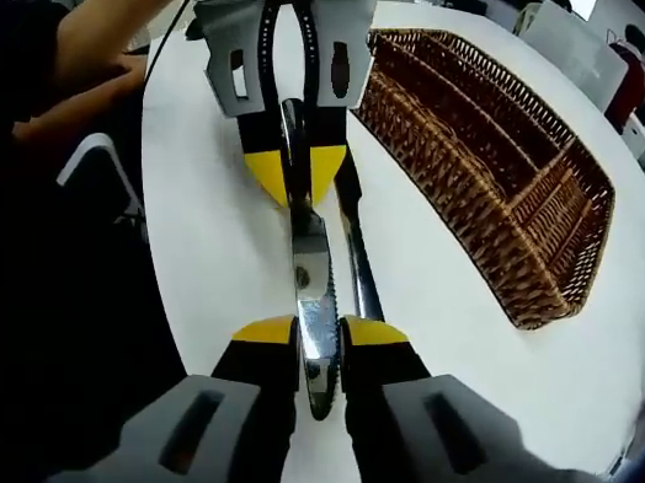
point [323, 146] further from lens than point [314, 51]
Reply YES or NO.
YES
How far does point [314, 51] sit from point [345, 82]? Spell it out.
Two centimetres
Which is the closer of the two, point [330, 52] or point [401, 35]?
Point [330, 52]
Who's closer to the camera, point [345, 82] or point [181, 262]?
Point [345, 82]
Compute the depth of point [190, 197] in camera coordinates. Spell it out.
Nineteen centimetres
